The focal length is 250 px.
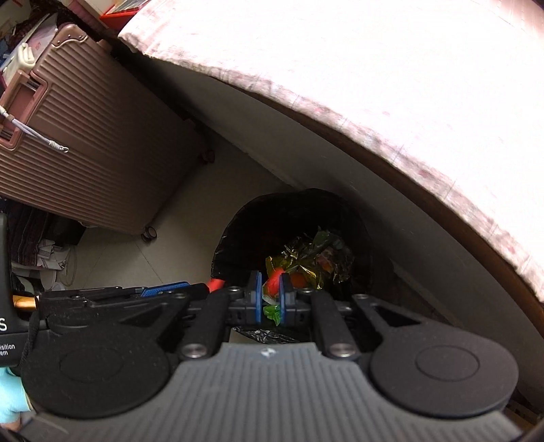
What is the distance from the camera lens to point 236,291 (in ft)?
0.324

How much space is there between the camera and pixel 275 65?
0.199 m

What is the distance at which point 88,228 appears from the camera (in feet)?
3.907

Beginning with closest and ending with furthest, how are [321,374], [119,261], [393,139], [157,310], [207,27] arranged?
[321,374] < [157,310] < [393,139] < [207,27] < [119,261]

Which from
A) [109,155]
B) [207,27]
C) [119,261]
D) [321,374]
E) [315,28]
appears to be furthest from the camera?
[119,261]

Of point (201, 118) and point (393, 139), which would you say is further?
point (201, 118)

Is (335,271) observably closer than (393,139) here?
No

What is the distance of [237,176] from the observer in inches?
36.92

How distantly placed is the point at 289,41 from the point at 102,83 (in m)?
0.549

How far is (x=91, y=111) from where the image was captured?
0.498 metres

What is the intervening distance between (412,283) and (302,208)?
393mm

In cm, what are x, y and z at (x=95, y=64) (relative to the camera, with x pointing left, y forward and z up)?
(42.4, 42.5, 37.2)

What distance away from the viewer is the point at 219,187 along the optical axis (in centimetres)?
95.2

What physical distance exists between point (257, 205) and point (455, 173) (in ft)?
1.187

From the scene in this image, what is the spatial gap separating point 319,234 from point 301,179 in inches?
6.40

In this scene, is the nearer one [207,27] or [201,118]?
[207,27]

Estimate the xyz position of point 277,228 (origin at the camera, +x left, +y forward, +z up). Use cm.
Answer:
(-1.8, 53.6, -2.6)

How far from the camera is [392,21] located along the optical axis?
0.573 ft

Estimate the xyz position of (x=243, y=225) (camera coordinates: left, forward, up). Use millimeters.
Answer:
(50, 486, -18)

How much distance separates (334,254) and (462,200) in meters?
0.398

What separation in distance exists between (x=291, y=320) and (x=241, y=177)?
0.870 m

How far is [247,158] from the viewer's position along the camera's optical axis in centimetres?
94.9

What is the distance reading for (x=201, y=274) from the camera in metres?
0.903
